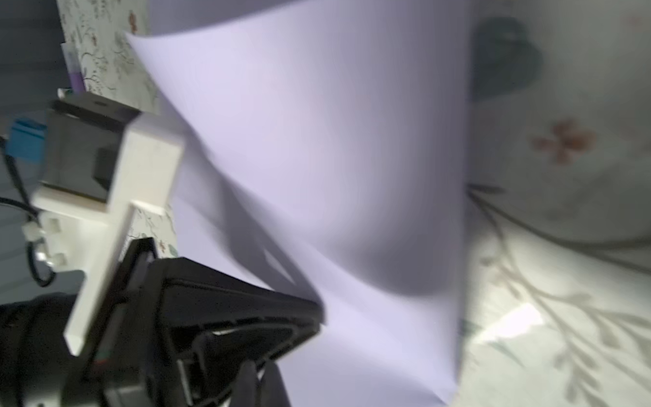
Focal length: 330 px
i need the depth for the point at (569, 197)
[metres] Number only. 0.096
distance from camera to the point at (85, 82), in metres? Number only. 0.388
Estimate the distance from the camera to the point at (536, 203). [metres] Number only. 0.101
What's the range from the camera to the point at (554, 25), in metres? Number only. 0.087
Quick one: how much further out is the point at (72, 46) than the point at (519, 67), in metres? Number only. 0.284
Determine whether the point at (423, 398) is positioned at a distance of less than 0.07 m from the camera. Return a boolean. false
